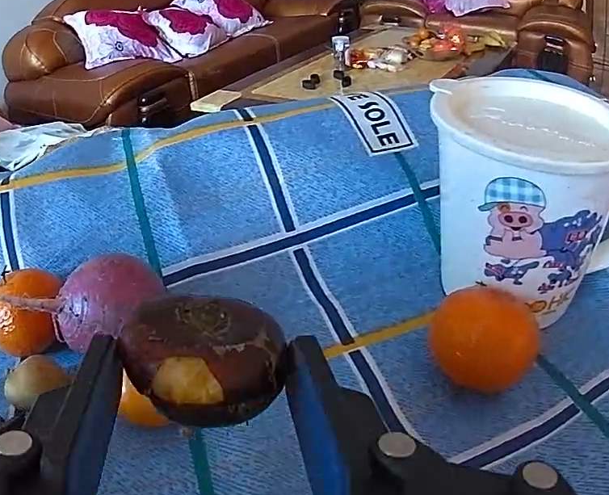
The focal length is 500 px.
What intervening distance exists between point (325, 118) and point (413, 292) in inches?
4.75

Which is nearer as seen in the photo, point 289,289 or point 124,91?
point 289,289

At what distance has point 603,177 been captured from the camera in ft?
0.554

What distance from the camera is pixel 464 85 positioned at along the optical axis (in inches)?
8.90

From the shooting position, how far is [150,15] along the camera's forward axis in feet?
7.296

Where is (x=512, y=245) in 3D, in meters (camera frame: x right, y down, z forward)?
(0.087, 0.000, 0.194)

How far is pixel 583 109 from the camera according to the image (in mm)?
208

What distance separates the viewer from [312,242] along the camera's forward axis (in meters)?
0.277

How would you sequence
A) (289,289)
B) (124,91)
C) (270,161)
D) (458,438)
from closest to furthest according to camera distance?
(458,438)
(289,289)
(270,161)
(124,91)

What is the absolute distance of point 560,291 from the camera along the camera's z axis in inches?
8.12

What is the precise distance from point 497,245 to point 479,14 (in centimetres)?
312.2

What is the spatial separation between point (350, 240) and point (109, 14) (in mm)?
2314

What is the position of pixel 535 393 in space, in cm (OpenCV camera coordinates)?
(10.3, 6.3, 19.3)

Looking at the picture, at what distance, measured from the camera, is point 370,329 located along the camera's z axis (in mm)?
233

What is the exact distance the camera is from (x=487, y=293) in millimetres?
192

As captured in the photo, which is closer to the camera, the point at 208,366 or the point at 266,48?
the point at 208,366

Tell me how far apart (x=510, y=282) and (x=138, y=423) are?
167 millimetres

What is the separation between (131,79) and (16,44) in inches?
31.62

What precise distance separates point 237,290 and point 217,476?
0.357 feet

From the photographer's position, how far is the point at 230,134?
0.937 feet

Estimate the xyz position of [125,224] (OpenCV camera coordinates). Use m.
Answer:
(-0.097, -0.012, 0.259)

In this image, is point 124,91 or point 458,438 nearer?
point 458,438

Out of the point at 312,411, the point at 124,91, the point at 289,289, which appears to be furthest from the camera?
the point at 124,91
